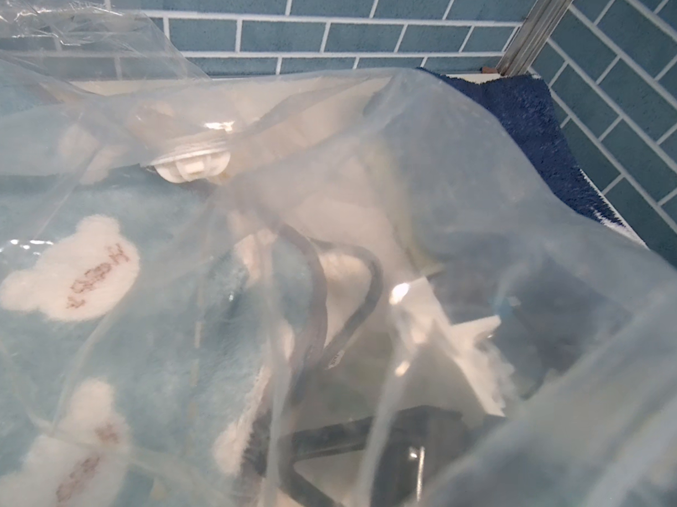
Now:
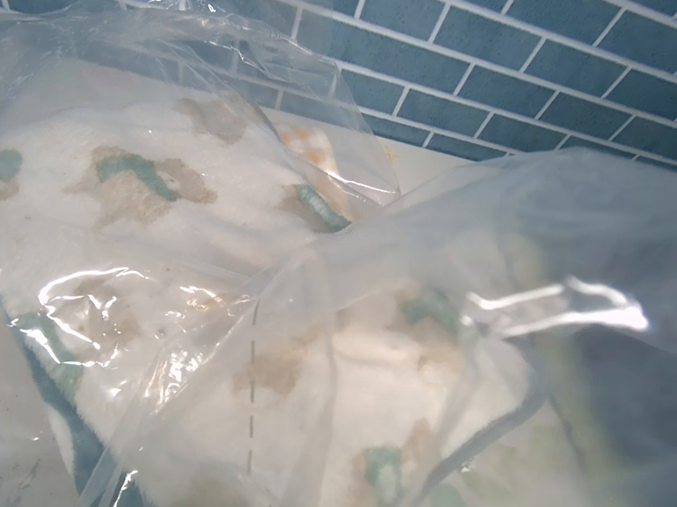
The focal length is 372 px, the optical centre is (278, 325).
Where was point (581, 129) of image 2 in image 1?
[415, 16]
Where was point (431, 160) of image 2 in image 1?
[286, 87]
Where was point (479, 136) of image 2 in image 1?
[325, 49]
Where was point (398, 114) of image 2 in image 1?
[241, 49]
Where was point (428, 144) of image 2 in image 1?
[280, 70]
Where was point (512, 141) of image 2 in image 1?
[357, 45]
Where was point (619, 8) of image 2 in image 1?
out of view
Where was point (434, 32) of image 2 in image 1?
out of view
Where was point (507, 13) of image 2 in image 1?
out of view
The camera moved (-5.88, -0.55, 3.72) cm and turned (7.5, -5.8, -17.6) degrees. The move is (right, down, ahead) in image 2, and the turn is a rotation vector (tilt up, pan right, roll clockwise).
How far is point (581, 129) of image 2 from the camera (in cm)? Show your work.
In image 1: (415, 16)
Lens distortion: small, but non-square pixels can throw off triangulation
Depth ≈ 49.4 cm
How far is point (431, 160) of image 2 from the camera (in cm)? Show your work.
In image 1: (286, 87)
Lens distortion: small, but non-square pixels can throw off triangulation
Depth ≈ 46.9 cm
